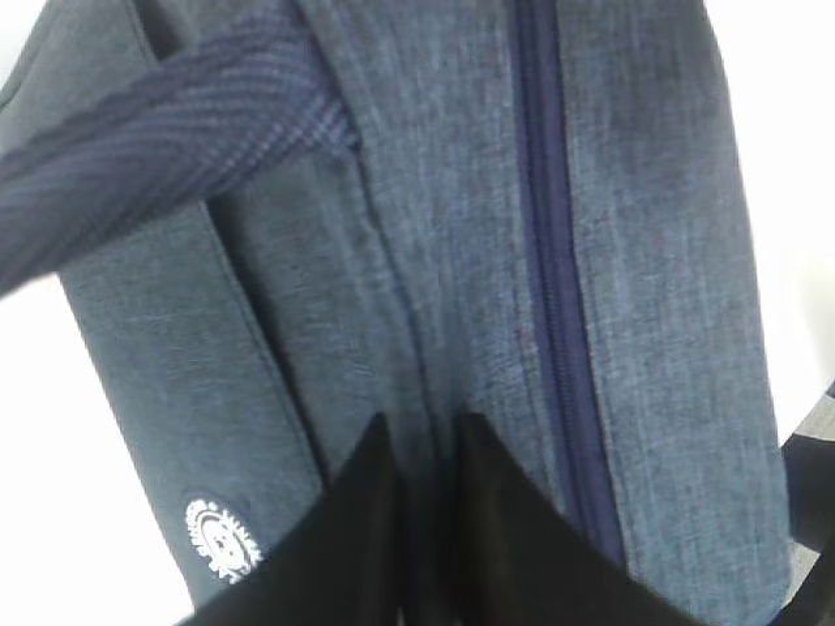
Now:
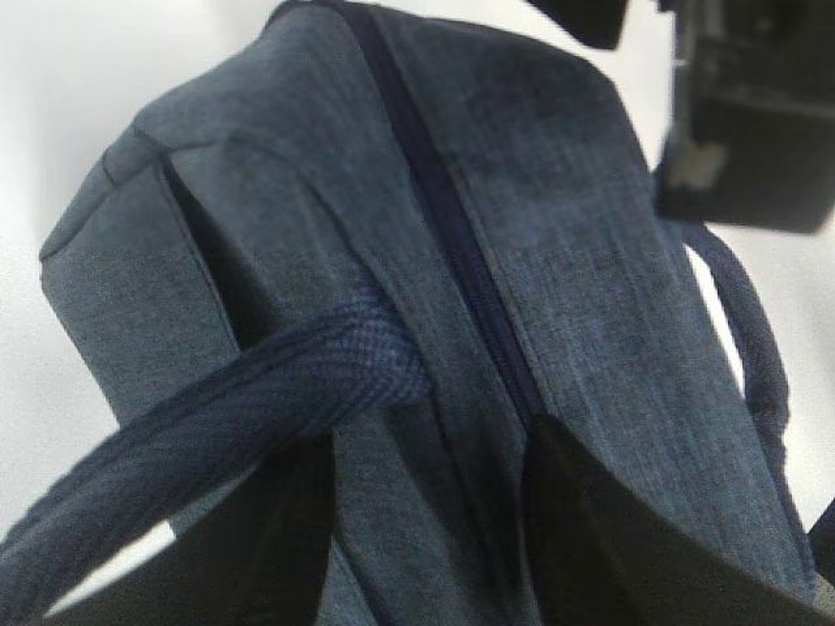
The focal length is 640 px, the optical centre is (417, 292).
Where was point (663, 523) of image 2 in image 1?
on the gripper
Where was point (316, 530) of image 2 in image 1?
on the gripper
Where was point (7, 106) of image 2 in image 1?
out of view
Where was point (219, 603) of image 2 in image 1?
on the gripper
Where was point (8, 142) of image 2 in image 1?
out of view
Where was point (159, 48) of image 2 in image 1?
out of view
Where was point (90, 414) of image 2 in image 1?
[50, 319]
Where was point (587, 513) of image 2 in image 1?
on the gripper
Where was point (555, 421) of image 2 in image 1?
on the gripper
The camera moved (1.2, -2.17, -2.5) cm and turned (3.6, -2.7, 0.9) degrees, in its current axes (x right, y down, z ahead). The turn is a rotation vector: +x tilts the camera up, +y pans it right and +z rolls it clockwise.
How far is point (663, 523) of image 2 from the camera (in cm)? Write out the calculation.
Match in image 1: it moves with the camera, so can't triangulate
Estimated depth ≈ 8.2 cm
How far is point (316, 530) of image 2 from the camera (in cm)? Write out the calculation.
Match in image 1: it moves with the camera, so can't triangulate
Estimated depth ≈ 10.3 cm
